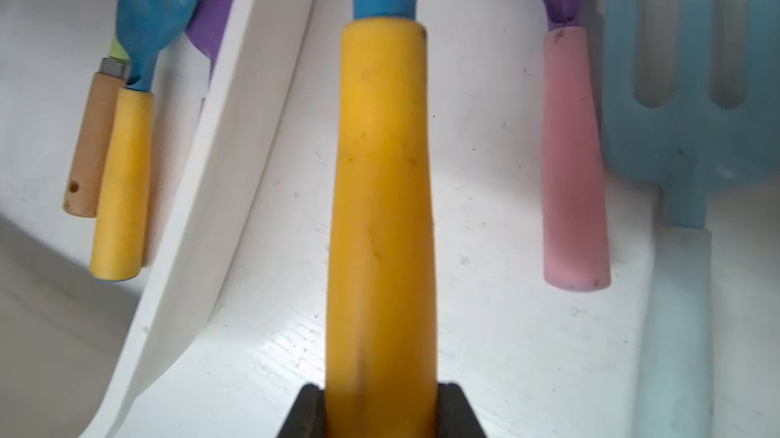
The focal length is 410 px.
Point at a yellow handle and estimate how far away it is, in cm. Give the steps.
Pixel: (119, 243)
Edge pixels: (113, 280), (138, 91)
Apparent size = sqrt((138 - 113)^2 + (280 - 91)^2) = 191 px
Physical size ≈ 9.8 cm
Depth = focal length * physical size / apparent size = 410 * 9.8 / 191 = 21.0 cm
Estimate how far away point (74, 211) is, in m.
0.23
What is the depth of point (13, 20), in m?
0.29
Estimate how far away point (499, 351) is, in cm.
19.1
